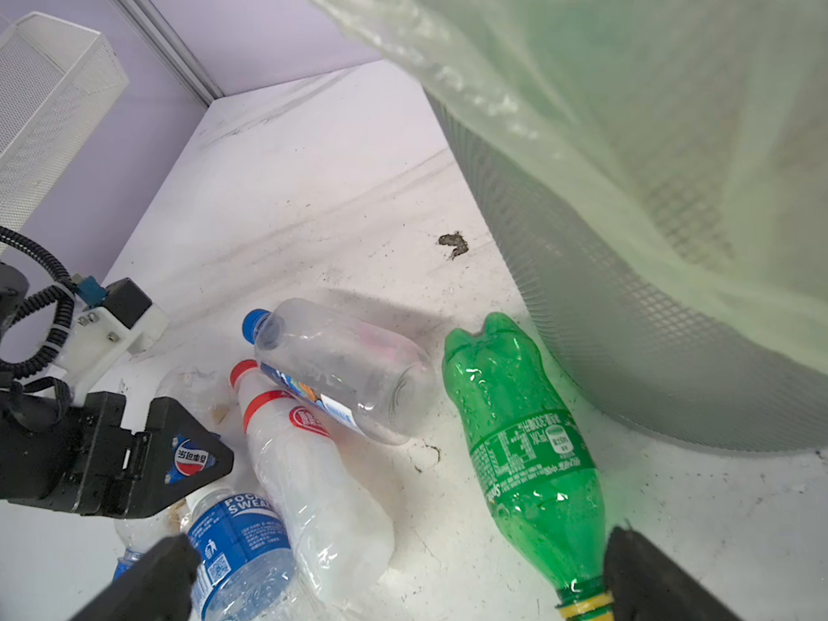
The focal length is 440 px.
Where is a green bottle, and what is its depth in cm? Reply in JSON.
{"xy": [527, 454], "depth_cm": 21.7}
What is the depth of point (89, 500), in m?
0.25
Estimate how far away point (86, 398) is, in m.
0.28
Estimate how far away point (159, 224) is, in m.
0.63
